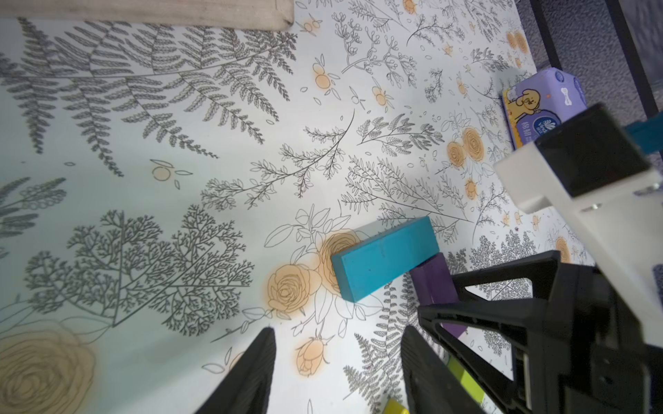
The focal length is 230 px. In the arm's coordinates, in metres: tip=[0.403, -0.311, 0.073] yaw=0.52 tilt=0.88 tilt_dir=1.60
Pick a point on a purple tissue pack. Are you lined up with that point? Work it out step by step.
Purple tissue pack: at (546, 99)
Where the gripper would land if it went straight down: (292, 318)
Gap right in the picture: about 0.289 m
Gap up in the picture: about 0.213 m
Picture right, in the arm's axes = (cos(yaw), sin(yaw)) = (cos(0.52), sin(0.52)) = (0.868, 0.497)
Picture up, in the arm's axes = (-sin(yaw), cos(yaw)) = (-0.497, 0.868)
Move = gap right * picture right + gap up * picture up = 0.289 * (0.868, 0.497) + 0.213 * (-0.497, 0.868) = (0.145, 0.329) m
Goal = tip + move = (0.403, -0.311) + (0.145, 0.329) = (0.548, 0.018) m
Length of the move = sqrt(0.145^2 + 0.329^2) = 0.360 m
Lined up (within 0.02 m)? 0.360 >= 0.02, so no
